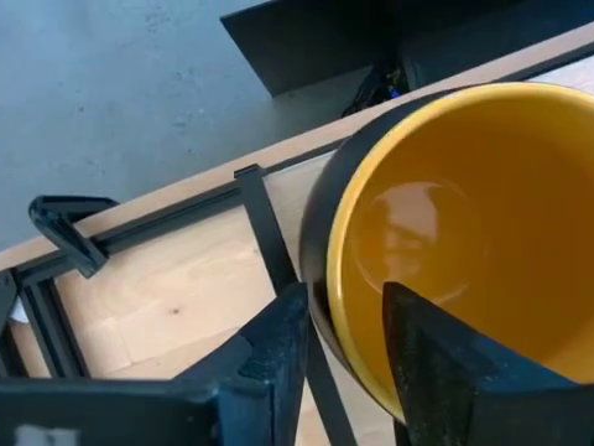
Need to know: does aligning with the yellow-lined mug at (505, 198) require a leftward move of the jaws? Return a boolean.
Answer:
false
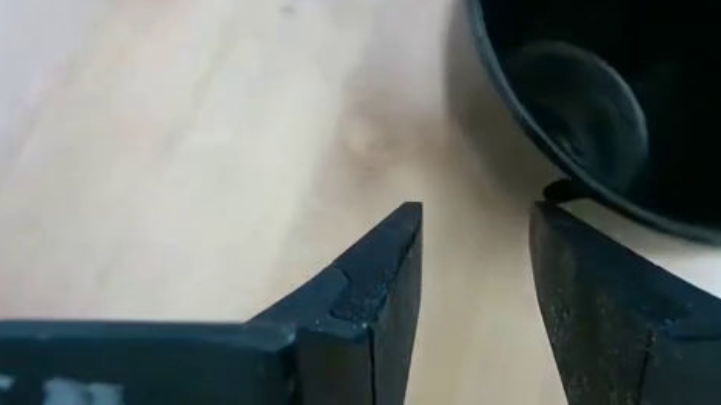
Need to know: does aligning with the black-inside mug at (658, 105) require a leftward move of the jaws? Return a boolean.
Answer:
false
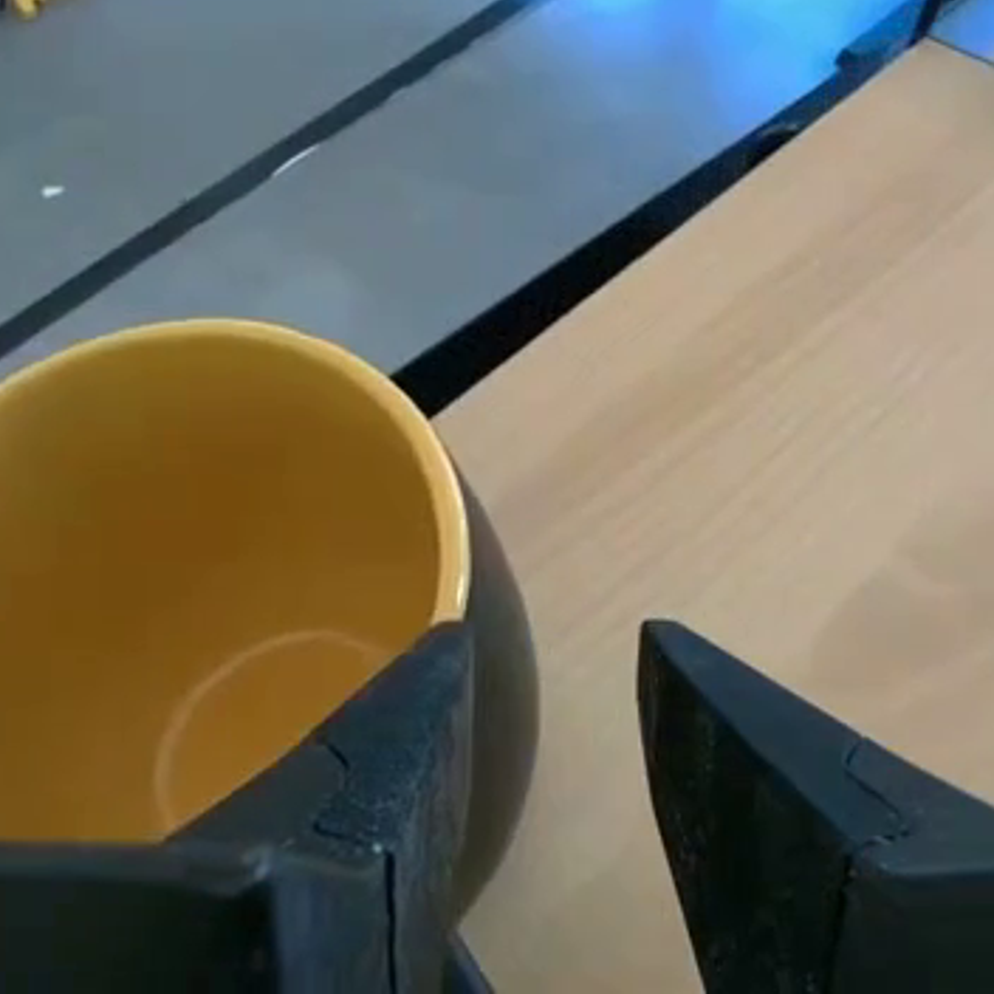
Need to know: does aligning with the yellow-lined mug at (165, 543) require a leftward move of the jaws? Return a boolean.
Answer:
true
